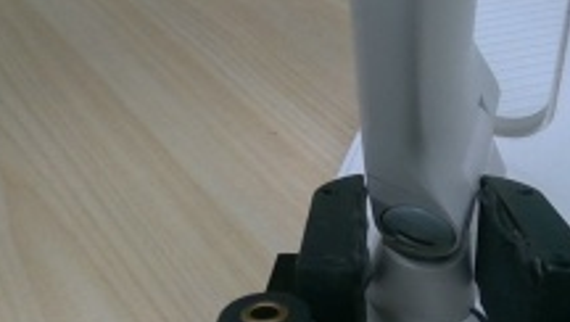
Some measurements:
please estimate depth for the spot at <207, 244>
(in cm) Looks like 14.8 cm.
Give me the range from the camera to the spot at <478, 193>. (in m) I'd estimate 0.089 m.
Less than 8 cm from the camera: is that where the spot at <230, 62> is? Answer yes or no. no
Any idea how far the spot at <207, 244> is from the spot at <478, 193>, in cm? It comes to 7.9 cm.
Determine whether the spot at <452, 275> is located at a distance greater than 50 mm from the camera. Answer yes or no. yes
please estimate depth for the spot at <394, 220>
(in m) It's roughly 0.086 m from the lens.
